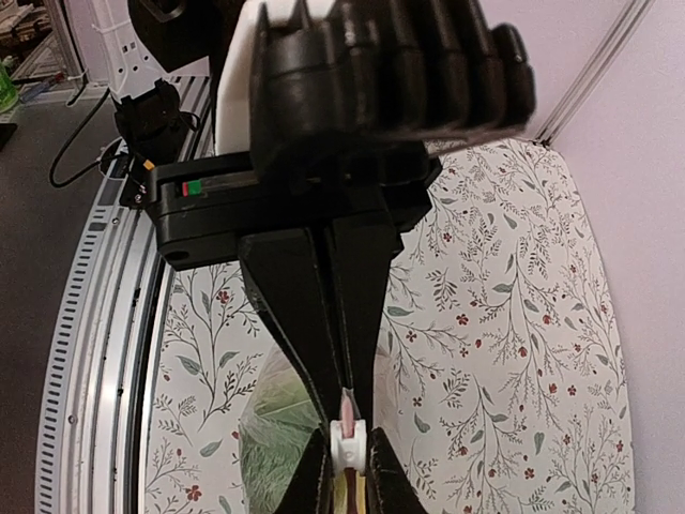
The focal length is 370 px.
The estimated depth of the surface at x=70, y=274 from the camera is 40.0 centimeters.
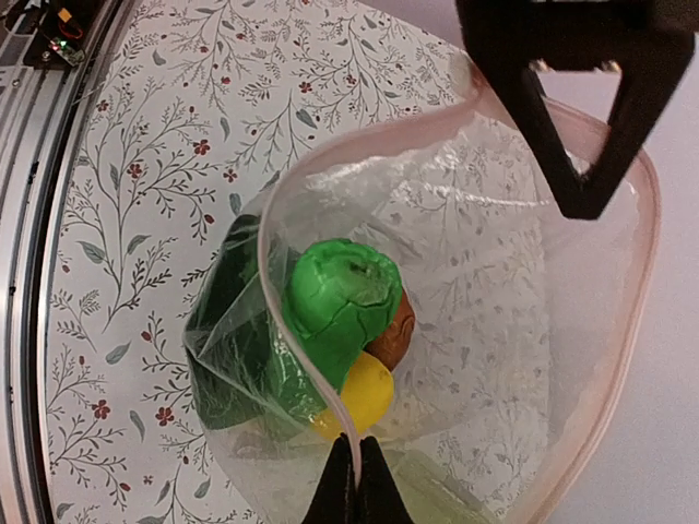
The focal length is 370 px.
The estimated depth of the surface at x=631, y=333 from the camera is 45.0 centimeters.
